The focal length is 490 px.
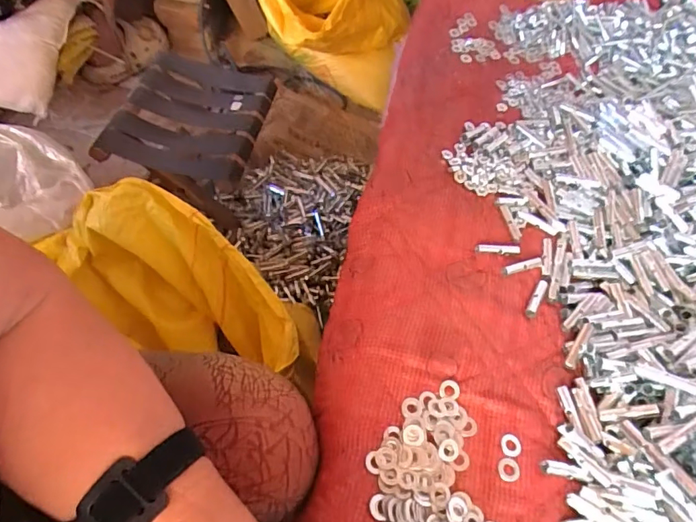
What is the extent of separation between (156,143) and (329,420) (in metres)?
0.58

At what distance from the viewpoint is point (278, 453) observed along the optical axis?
12.83 inches

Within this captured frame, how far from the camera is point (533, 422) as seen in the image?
15.00 inches

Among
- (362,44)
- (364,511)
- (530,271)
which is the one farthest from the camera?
(362,44)

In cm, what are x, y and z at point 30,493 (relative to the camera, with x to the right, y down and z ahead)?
(-17.0, 12.5, 26.0)

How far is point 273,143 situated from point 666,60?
0.72m

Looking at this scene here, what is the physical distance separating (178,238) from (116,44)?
29.61 inches

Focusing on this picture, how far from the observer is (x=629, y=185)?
0.52m

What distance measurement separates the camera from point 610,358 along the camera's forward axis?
1.327 ft

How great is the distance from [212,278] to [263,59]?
845mm

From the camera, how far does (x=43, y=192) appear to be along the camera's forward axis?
0.65 meters

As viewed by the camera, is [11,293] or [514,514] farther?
[514,514]

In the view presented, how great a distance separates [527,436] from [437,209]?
0.743 feet

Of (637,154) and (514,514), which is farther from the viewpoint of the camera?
(637,154)

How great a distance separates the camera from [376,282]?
1.473ft

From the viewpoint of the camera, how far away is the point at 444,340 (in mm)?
404

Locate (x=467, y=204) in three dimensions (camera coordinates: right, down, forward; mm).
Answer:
(125, -59, 506)

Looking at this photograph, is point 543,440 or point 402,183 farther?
point 402,183

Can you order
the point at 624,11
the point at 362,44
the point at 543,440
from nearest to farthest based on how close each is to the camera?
the point at 543,440 < the point at 624,11 < the point at 362,44

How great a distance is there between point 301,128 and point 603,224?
28.92 inches

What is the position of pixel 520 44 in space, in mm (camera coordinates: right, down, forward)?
(248, -312, 699)

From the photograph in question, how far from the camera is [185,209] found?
0.51 meters

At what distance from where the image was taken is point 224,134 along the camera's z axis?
831mm
